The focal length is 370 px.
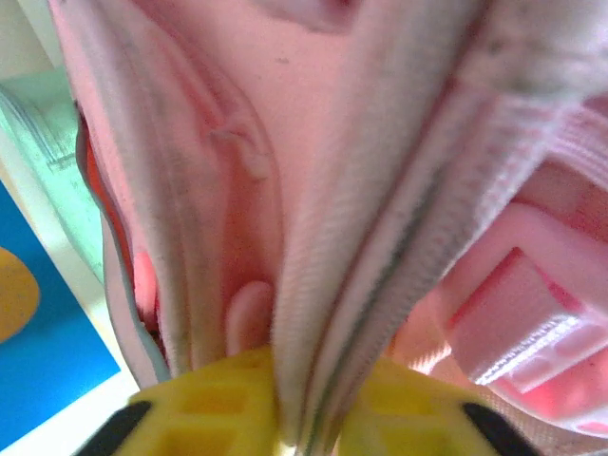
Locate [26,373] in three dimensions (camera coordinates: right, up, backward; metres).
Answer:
(-0.416, -0.223, -0.557)

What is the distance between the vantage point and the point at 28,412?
0.559m

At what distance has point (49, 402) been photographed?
22.65 inches

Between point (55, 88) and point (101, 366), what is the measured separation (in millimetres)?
465

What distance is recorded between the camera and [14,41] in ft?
1.767

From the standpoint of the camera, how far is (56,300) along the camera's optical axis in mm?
578

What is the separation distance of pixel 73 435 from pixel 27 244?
0.317m

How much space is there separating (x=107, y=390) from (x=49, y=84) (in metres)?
0.501

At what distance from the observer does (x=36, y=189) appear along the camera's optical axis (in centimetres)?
56.0

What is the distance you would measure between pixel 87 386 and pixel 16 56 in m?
0.520

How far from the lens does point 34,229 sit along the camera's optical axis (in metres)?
0.560

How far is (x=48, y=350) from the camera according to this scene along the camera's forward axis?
0.574m

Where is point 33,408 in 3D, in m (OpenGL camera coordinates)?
(-0.408, -0.278, -0.563)

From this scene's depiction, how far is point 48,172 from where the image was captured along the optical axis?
34.2 centimetres

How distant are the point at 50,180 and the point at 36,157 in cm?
2.3

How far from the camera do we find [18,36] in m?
0.540

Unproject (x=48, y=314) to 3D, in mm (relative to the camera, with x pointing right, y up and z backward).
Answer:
(-392, -138, -573)
